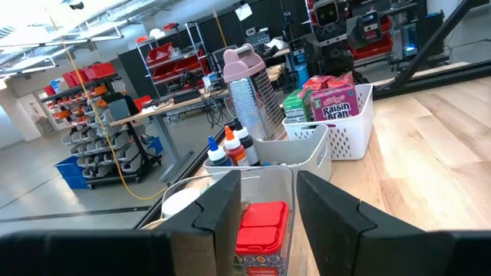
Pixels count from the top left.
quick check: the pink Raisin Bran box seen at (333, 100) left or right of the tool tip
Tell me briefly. Right.
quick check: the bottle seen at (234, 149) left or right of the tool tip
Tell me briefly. Left.
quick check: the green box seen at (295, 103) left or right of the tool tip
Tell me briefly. Right.
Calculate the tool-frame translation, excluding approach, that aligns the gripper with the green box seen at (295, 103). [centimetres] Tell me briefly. You'd move 7.7 cm to the right and 3.6 cm down.
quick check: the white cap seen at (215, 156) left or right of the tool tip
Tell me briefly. Left.
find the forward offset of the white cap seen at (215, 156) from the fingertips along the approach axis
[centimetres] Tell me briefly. That'd be 29.0 cm.
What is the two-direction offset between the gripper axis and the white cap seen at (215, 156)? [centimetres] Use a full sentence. The gripper should go 6.5 cm to the left and 11.3 cm down.
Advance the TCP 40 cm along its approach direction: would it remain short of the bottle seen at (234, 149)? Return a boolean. false
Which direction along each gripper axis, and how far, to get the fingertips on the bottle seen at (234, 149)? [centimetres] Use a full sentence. Move 3.5 cm to the left, 11.2 cm down and 31.8 cm forward.
